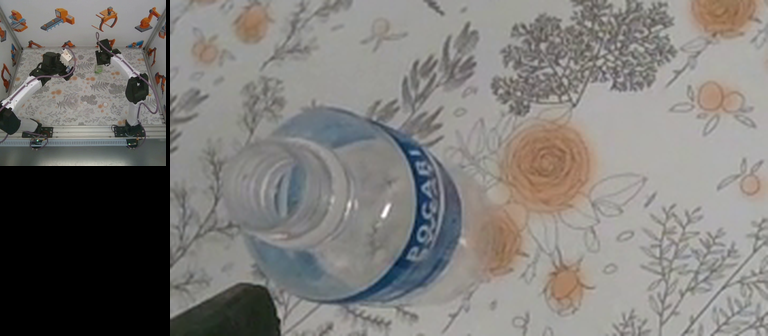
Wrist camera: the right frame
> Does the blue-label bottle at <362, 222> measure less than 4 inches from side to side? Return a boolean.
true
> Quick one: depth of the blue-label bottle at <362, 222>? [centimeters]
24.9
